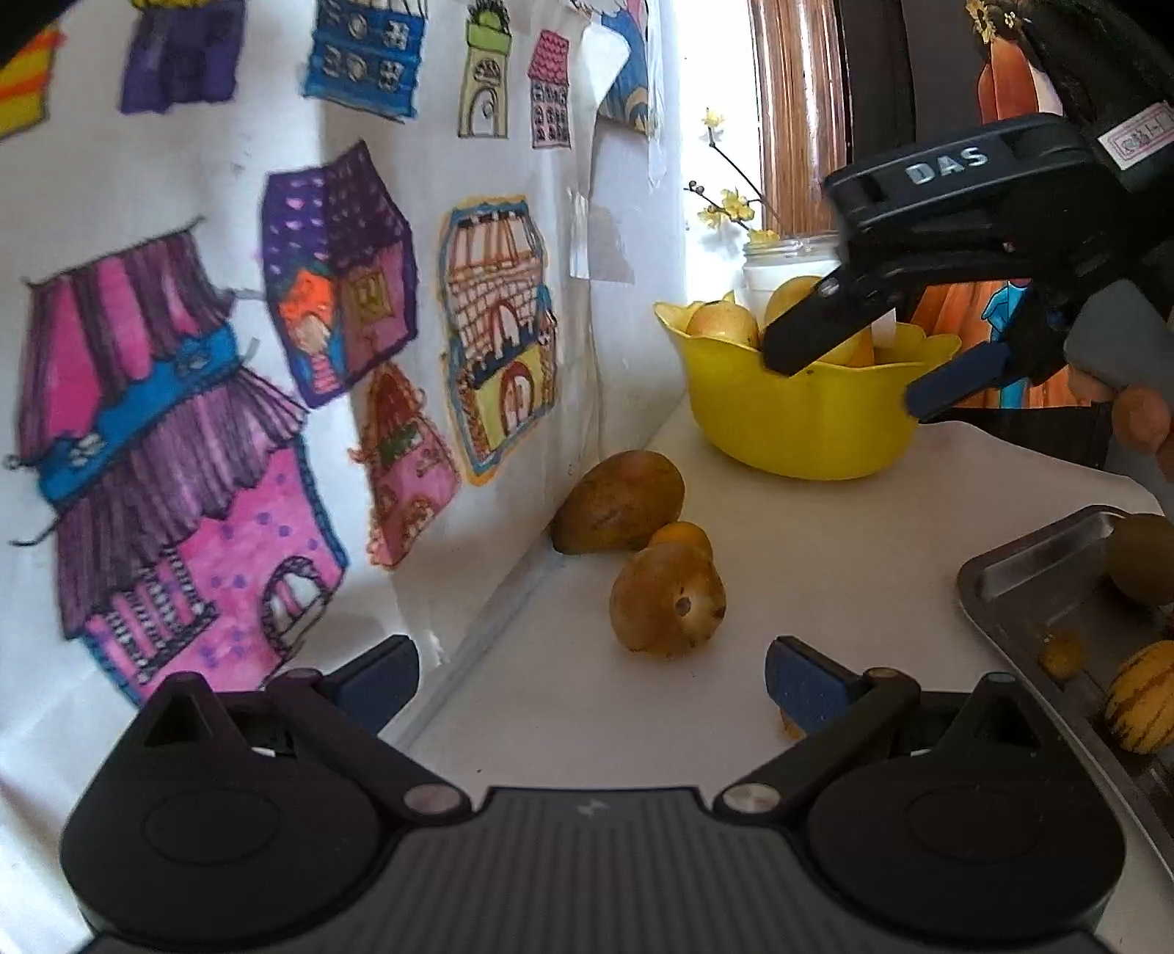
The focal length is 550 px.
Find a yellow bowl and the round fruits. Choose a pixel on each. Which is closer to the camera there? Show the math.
Yellow bowl: at (803, 418), depth ≈ 29.6 cm
Round fruits: at (666, 599), depth ≈ 21.0 cm
Depths: 21.0 < 29.6
Answer: round fruits
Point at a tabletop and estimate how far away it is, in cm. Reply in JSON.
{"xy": [807, 557], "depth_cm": 27.9}
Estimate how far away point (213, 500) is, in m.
0.102
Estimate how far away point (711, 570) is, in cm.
22.1
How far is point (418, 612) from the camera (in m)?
0.170
